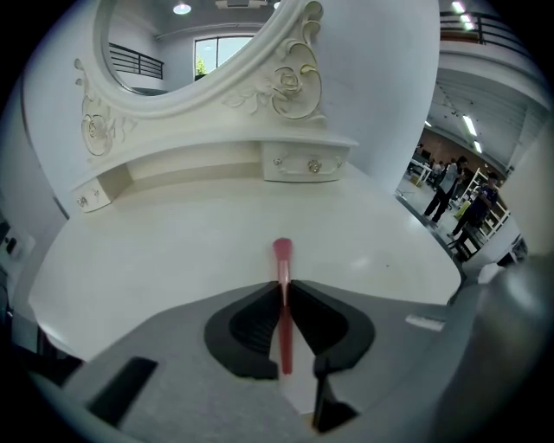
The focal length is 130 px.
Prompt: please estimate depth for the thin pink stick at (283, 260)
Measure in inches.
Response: 5

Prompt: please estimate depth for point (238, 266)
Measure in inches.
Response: 5

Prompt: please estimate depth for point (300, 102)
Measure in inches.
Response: 9

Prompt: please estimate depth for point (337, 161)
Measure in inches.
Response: 10

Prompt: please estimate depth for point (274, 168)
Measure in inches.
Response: 9

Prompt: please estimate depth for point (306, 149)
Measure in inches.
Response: 8

